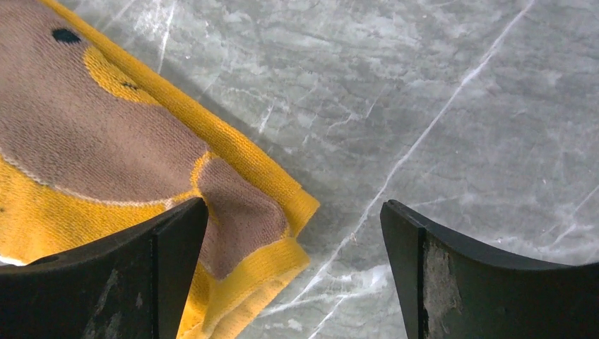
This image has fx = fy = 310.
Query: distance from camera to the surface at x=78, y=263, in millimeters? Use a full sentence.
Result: In this image, the depth of the surface at x=78, y=263 is roughly 69 mm.
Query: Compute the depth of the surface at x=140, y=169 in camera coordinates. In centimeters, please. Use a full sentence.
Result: The estimated depth of the surface at x=140, y=169 from the camera is 15.2 cm.
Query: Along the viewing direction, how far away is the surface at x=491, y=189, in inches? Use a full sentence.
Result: From the viewpoint of this photo, the surface at x=491, y=189 is 6.6 in away.
